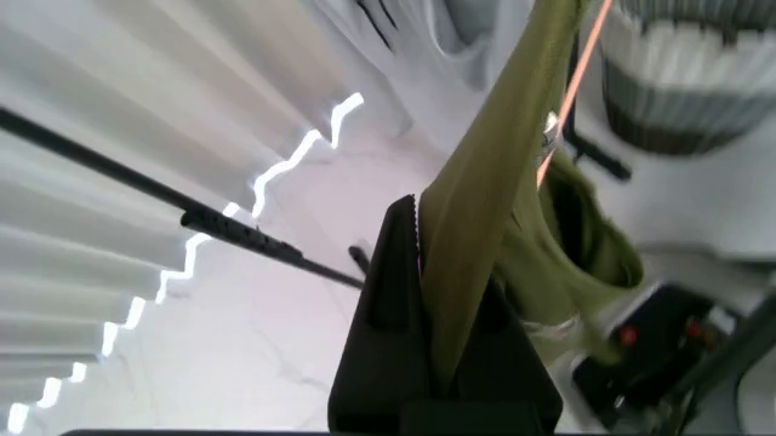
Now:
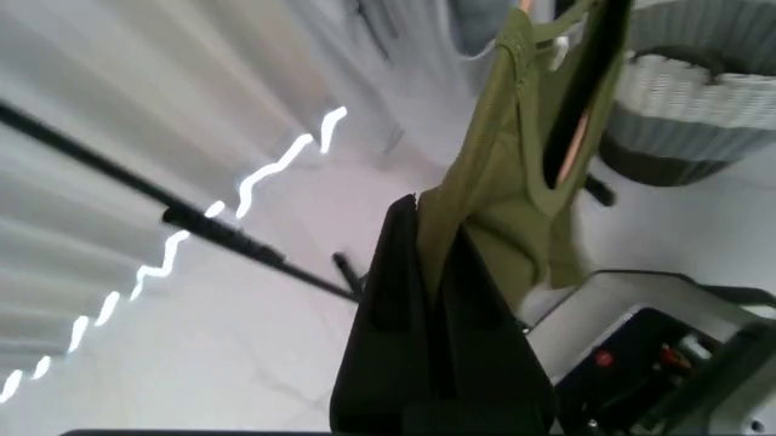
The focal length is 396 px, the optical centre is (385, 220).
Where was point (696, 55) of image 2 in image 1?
[706, 17]
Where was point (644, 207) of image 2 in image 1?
[662, 181]
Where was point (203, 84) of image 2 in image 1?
[210, 87]
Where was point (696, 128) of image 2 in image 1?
[713, 98]
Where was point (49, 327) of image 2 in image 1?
[80, 333]
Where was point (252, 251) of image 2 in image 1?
[270, 249]
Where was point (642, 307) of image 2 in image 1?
[664, 282]
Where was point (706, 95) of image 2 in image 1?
[720, 62]
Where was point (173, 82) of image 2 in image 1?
[181, 88]
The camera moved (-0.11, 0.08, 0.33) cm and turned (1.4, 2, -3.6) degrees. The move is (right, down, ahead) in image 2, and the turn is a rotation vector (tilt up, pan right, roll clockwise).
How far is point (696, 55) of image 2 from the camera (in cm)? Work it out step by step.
In image 1: (706, 17)
Lens distortion: small
With the camera's turn undone = (706, 17) rotated by (-1.4, -2, 3.6) degrees = (692, 54)
Shift in x = 692 - 696 = -4 px, too small to triangulate
Estimated depth ≈ 98.8 cm
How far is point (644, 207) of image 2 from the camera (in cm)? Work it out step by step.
In image 1: (662, 181)
Lens distortion: small
With the camera's turn undone = (662, 181) rotated by (-1.4, -2, 3.6) degrees = (643, 208)
Shift in x = 643 - 644 = -1 px, too small to triangulate
Estimated depth ≈ 105.2 cm
